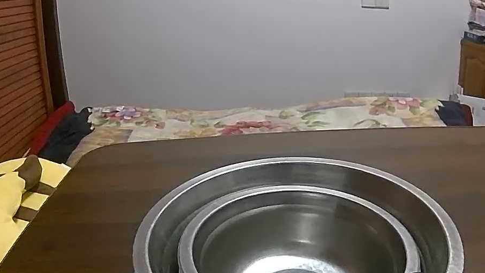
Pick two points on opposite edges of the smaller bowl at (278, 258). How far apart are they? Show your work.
True size: about 12.7 cm
Edges: (178, 260), (419, 260)
Size in pixels = 419 - 178 = 241 px
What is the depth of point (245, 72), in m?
2.25
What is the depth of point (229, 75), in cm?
225.0
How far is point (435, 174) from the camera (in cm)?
44.2
